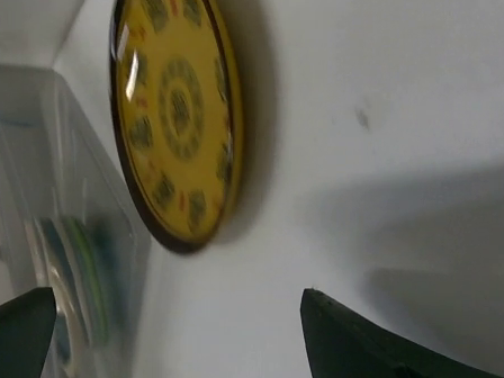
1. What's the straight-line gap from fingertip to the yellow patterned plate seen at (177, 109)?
~13.1 cm
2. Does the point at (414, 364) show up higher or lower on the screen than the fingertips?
lower
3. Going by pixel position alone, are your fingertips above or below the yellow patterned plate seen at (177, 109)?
below
